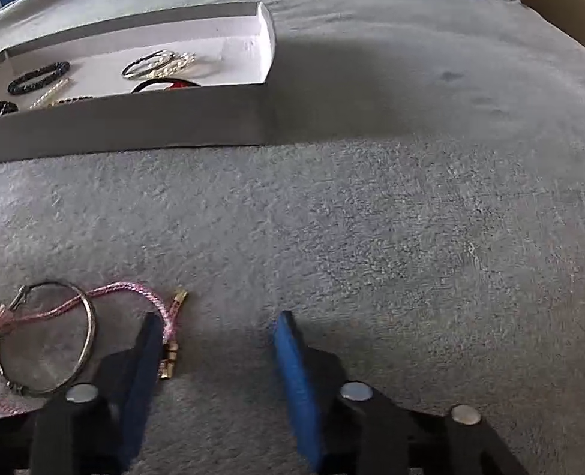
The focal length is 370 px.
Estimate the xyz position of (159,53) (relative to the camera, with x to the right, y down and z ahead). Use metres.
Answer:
(-0.107, -0.160, 0.274)

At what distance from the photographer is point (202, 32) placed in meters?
0.307

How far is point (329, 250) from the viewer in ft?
0.491

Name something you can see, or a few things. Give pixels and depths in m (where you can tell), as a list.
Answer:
- bangle (92, 332)
- bracelet (124, 289)
- grey cover (429, 200): 0.173 m

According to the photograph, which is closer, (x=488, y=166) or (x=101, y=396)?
(x=101, y=396)

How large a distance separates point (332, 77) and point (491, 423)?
0.245 metres

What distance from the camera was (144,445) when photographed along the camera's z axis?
0.305 ft

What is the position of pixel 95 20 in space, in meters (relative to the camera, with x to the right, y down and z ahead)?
(-0.276, -0.330, 0.424)

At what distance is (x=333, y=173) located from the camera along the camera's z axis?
183 mm

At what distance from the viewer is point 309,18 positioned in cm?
38.5

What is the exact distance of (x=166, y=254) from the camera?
14.5cm

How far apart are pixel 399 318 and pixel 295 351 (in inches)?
1.91

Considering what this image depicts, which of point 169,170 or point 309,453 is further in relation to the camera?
point 169,170

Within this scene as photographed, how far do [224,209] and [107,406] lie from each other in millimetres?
108

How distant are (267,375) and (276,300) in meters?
0.029

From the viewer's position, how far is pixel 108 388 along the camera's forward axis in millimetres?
75

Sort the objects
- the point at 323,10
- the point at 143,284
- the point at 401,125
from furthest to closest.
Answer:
the point at 323,10 → the point at 401,125 → the point at 143,284

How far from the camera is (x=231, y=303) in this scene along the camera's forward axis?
0.131m
